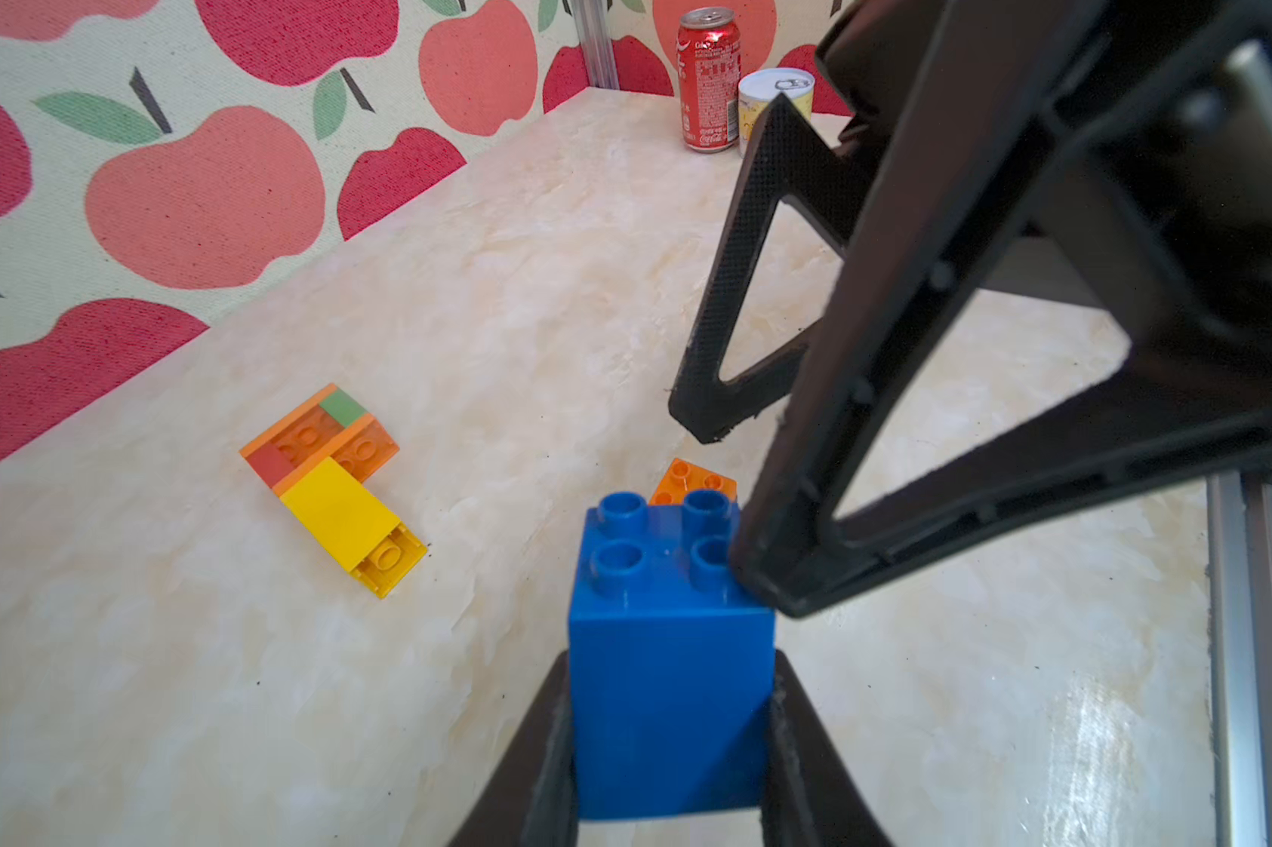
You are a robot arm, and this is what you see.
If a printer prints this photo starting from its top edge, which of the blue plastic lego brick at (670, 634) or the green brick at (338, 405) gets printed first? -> the green brick
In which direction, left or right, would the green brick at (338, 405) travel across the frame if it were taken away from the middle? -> left
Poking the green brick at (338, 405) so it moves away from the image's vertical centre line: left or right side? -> right
